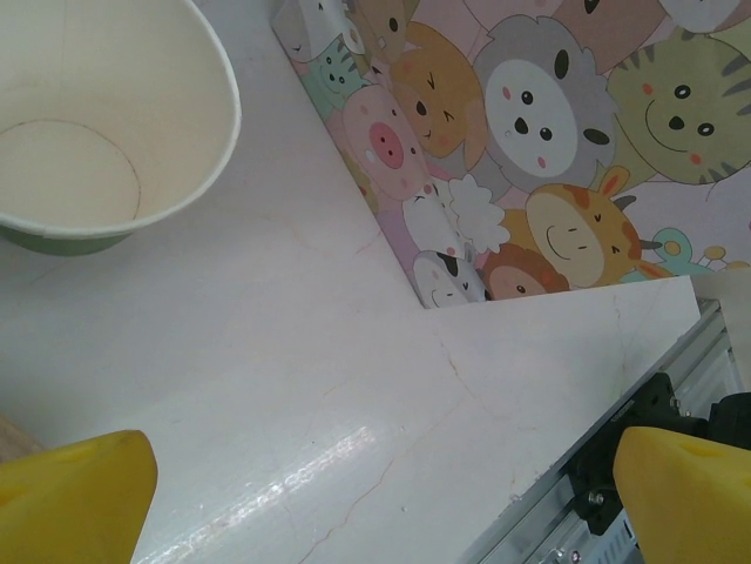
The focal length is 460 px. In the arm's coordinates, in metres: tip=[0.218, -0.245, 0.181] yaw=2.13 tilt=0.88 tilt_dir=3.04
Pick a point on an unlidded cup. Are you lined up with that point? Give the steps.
Unlidded cup: at (94, 129)
Where the gripper would land if lowered straight down: (180, 409)
Offset right in the picture ≈ -0.051 m
Offset up in the picture ≈ 0.130 m
Picture right, in the arm's axes = (cos(yaw), sin(yaw)) = (cos(2.13), sin(2.13)) = (-0.531, 0.848)
Picture up, in the arm's axes = (-sin(yaw), cos(yaw)) = (-0.848, -0.531)
Move = offset right × picture right + offset up × picture up = -0.051 × (-0.531, 0.848) + 0.130 × (-0.848, -0.531) = (-0.083, -0.112) m
New position = tip + move = (0.218, -0.245) + (-0.083, -0.112) = (0.135, -0.357) m
Length of the move = √((-0.083)² + (-0.112)²) = 0.139 m
Lined up (within 0.02 m)? 0.139 ≥ 0.02, so no
